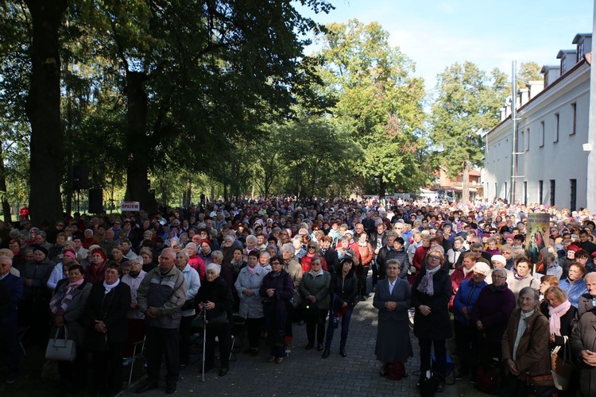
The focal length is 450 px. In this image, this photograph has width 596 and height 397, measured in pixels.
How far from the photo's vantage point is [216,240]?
11.5m

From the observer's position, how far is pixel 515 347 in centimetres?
509

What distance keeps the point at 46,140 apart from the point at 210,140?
6.35 m

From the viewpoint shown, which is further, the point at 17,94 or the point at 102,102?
the point at 102,102

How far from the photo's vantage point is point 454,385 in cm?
632

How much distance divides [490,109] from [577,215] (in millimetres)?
33696

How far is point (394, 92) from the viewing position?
1623 inches

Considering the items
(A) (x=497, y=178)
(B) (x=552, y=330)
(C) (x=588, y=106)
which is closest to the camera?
(B) (x=552, y=330)

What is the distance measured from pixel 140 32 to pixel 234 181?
59.2 feet

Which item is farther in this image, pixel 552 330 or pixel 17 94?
pixel 17 94

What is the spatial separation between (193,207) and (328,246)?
14.8 m

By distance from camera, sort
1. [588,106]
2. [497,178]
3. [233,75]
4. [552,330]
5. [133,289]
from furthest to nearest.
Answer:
[497,178] → [588,106] → [233,75] → [133,289] → [552,330]

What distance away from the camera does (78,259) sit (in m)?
8.42

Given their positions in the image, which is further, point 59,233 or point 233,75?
point 233,75

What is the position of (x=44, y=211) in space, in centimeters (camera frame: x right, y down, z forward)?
(-691, 36, 1221)

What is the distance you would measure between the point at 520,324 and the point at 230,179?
22630 mm

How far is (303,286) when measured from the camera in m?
7.51

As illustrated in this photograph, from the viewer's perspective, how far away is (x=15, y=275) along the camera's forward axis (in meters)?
6.45

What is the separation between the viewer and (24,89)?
15.8 meters

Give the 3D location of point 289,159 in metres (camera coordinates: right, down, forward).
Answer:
(-0.57, -2.70, 30.67)

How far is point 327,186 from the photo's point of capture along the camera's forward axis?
37500 millimetres

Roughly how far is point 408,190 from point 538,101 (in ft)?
77.1

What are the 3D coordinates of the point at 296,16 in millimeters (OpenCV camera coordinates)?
(-40, -6165, 15117)
